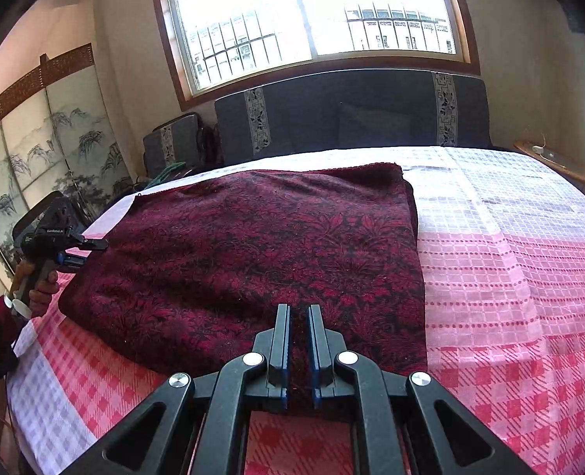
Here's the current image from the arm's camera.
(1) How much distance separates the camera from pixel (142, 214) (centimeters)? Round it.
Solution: 30 cm
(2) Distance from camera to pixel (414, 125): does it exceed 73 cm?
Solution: Yes
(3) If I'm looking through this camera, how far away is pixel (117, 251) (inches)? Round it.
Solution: 10 in
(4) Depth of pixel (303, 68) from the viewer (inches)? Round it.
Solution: 44 in
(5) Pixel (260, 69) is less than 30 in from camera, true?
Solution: No
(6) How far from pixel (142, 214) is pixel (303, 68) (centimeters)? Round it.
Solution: 129 cm
